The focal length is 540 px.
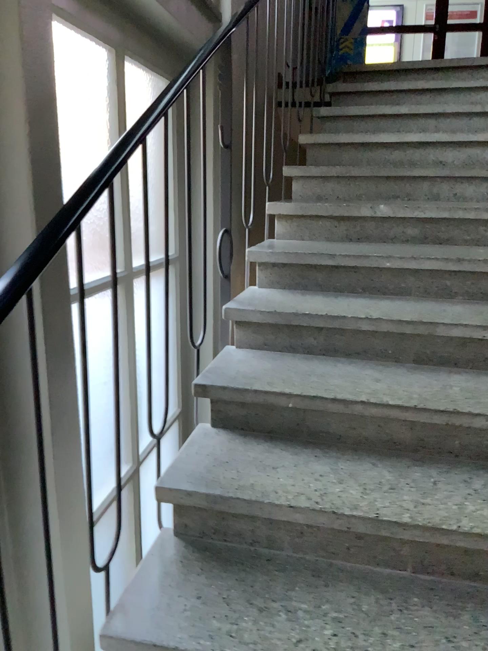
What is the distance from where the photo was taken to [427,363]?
1799 mm

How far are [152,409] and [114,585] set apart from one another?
92 centimetres

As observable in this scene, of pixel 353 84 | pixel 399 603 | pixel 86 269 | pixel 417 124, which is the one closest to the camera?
pixel 399 603

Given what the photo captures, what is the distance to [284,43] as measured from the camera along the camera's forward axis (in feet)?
8.70

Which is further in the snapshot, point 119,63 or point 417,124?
point 417,124

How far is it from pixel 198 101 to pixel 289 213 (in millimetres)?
777

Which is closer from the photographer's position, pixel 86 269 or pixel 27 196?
pixel 27 196

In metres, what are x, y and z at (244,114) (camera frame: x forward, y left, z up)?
(2.20, 0.00, 0.83)

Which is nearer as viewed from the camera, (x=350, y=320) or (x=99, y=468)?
(x=99, y=468)

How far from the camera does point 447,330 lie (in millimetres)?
1761

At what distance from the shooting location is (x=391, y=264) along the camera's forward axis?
2.09 m

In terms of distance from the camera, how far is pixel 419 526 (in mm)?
1282

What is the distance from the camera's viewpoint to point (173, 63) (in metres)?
2.31

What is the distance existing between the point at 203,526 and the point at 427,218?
158cm

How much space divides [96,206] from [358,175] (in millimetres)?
1445

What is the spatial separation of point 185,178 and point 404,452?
1771 millimetres

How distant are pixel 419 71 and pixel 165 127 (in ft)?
5.93

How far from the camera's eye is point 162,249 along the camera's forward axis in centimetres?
249

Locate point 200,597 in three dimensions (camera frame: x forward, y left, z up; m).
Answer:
(1.23, 0.10, -0.64)

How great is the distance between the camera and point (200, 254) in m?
2.89

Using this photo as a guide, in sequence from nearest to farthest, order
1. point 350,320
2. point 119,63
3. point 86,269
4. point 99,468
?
point 99,468 → point 86,269 → point 350,320 → point 119,63

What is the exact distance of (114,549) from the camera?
1.59 meters

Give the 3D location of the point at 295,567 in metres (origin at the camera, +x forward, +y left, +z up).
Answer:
(1.33, -0.13, -0.61)
